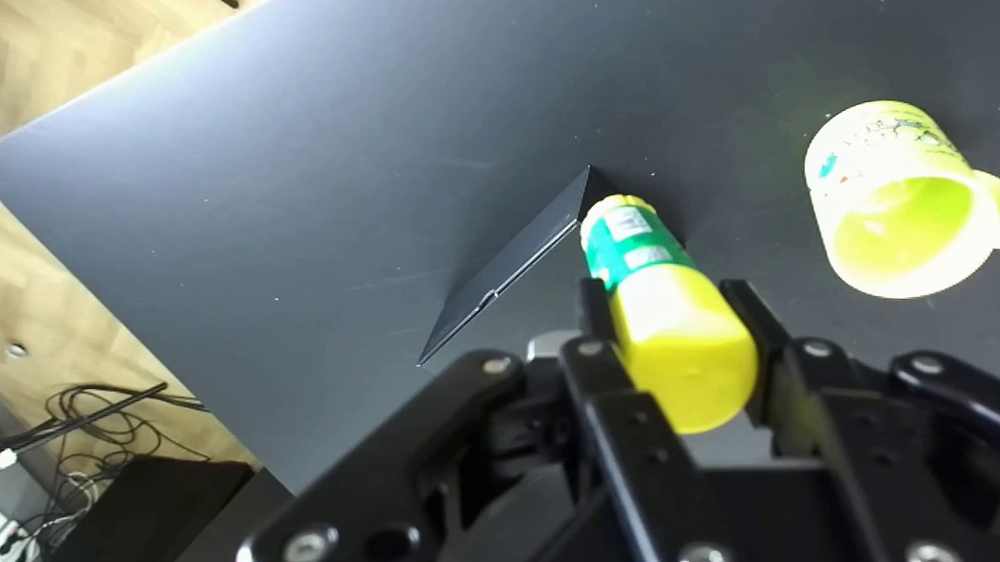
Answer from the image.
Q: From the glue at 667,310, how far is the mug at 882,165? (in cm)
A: I'd say 26.4 cm.
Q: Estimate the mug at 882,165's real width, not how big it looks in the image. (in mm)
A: 124 mm
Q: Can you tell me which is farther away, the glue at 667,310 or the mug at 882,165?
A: The mug is further.
